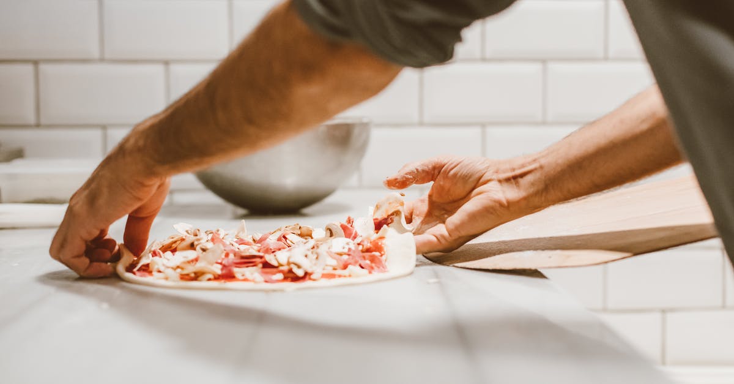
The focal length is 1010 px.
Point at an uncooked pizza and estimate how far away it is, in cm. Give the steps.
Location: (279, 255)
Edges: (117, 269), (414, 242)
Span in pixels = √((414 − 117)² + (269 − 242)²) = 298 px
Physical span ≈ 31.3 cm
Depth = focal length × physical span ÷ span in pixels = 1010 × 31.3 ÷ 298 = 106.1 cm
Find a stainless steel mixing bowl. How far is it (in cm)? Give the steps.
Location: (293, 169)
Edges: (216, 194), (367, 141)
Span in pixels = √((367 − 216)² + (194 − 141)²) = 160 px
Physical span ≈ 21.8 cm
Depth = focal length × physical span ÷ span in pixels = 1010 × 21.8 ÷ 160 = 137.6 cm
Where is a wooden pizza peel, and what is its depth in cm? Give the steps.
Location: (592, 229)
Edges: (432, 259), (707, 207)
Span in pixels = √((707 − 432)² + (259 − 207)²) = 280 px
Physical span ≈ 31.6 cm
Depth = focal length × physical span ÷ span in pixels = 1010 × 31.6 ÷ 280 = 114.0 cm
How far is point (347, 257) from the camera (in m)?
1.06
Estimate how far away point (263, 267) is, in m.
1.05
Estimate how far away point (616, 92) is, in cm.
167.4
